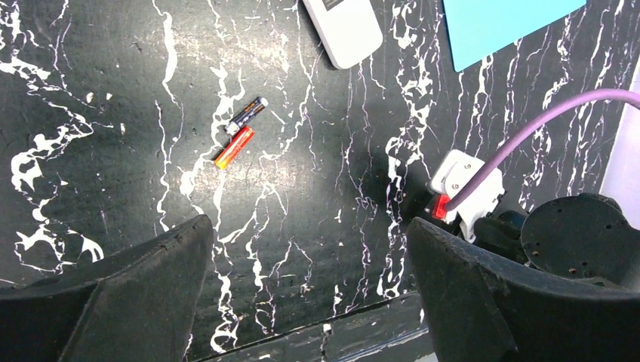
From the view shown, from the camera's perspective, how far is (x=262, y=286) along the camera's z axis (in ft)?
1.097

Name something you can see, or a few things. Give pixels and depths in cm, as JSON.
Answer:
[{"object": "white rectangular remote", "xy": [343, 30], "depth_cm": 28.2}, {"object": "flat blue sheet", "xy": [506, 23], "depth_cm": 38.6}, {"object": "orange-red battery", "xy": [234, 147], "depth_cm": 27.6}, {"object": "dark battery", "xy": [249, 115], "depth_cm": 27.7}]

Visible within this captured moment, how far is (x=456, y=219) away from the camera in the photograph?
302mm

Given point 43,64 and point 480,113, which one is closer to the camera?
point 43,64

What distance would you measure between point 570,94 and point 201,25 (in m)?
0.543

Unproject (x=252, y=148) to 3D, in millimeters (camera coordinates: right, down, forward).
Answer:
(-55, -32, 291)

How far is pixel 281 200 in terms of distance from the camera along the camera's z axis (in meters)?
0.318

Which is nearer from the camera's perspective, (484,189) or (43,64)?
(43,64)

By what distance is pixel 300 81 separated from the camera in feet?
0.967

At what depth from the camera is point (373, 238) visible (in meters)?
0.388

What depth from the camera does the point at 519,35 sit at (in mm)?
401

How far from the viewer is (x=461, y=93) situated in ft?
1.279

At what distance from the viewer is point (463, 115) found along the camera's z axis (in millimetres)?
401

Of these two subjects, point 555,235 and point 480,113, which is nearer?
point 555,235

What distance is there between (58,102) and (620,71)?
30.44 inches

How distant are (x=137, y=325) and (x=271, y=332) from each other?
0.968ft

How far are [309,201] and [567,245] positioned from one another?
21.1cm

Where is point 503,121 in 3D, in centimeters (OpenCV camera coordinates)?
(25.8, -8.5, 44.1)
